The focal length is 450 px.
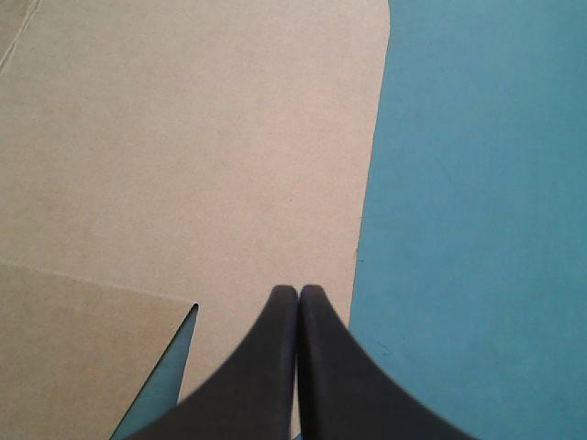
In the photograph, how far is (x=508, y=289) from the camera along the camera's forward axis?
13.23 inches

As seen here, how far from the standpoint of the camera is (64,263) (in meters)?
0.29

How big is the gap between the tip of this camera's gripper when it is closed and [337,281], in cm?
19.9

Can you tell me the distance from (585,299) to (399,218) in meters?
0.15

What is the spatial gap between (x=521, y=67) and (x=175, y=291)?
1.176ft

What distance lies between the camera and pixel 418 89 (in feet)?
1.28

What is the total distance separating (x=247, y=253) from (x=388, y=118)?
164 millimetres

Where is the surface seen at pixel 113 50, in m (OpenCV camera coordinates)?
(-0.141, -0.116, 0.359)

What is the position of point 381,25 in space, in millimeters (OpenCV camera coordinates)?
(80, -157, 411)

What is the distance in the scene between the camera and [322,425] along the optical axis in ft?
0.21

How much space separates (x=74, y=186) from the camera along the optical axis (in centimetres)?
31.2

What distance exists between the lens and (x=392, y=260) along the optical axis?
330mm

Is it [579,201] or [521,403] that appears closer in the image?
[521,403]

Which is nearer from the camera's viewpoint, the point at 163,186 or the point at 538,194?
the point at 163,186

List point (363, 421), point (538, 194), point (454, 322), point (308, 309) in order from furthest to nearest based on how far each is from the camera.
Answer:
point (538, 194) → point (454, 322) → point (308, 309) → point (363, 421)

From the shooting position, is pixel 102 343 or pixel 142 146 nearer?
pixel 102 343

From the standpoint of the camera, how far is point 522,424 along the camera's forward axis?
0.30m

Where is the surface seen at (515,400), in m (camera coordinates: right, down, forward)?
(0.150, 0.135, 0.307)

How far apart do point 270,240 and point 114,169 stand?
121 mm

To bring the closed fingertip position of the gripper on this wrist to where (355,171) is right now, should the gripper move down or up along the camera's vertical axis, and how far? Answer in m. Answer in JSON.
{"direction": "up", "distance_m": 0.053}

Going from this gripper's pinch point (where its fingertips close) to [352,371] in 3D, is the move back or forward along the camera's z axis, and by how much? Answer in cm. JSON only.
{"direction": "back", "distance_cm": 4.3}

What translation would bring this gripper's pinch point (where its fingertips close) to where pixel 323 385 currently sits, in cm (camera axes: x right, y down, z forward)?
(0.4, -0.2, -4.8)

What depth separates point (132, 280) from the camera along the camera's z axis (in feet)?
0.97

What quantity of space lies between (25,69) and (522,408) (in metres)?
0.42

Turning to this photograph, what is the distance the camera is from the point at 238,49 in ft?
1.24

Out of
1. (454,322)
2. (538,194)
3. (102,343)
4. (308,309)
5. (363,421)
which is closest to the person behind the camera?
(363,421)

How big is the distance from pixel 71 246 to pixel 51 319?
0.05m
